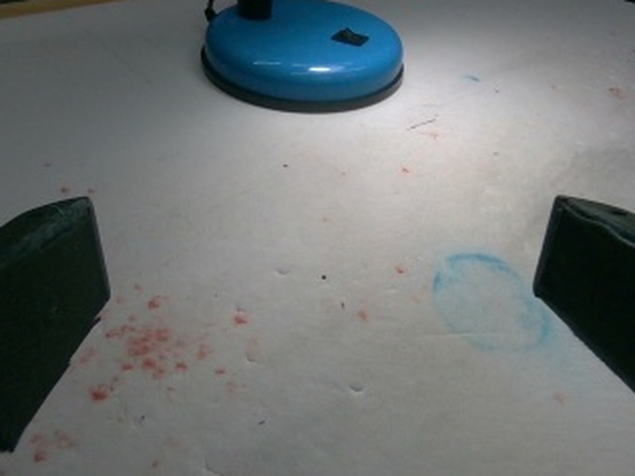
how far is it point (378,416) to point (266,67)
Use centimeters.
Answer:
20.8
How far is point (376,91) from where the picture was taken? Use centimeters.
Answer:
28.4
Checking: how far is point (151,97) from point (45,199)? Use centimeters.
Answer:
10.3
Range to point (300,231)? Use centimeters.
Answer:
19.6
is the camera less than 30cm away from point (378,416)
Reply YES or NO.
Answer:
YES
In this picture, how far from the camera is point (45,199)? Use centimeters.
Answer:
19.6
